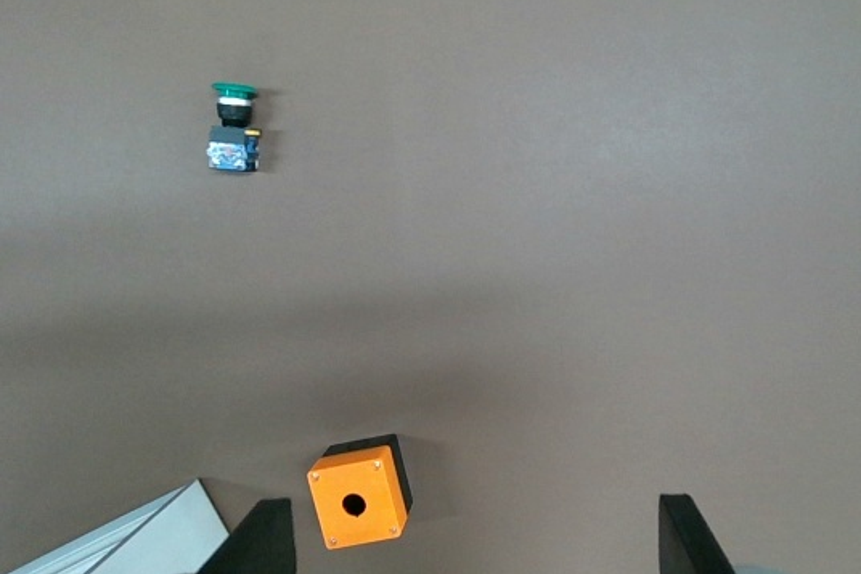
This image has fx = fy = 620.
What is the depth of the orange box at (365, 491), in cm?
56.1
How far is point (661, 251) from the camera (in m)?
0.595
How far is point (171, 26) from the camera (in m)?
0.577
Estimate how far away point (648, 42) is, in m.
0.569
